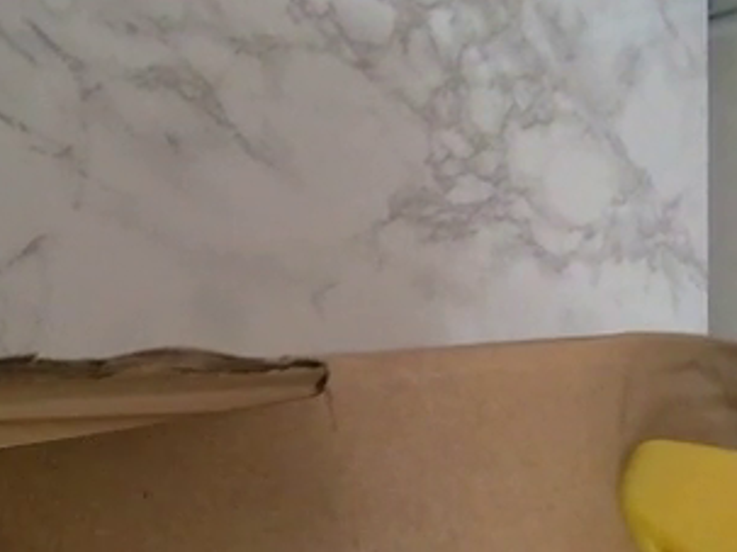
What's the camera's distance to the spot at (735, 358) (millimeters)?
214 mm
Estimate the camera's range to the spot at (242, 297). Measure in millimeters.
324 mm
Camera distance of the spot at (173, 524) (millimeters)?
98 mm
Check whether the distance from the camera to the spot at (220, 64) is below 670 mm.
yes
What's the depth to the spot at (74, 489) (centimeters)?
9.4 cm
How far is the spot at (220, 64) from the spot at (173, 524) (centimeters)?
24.9 cm
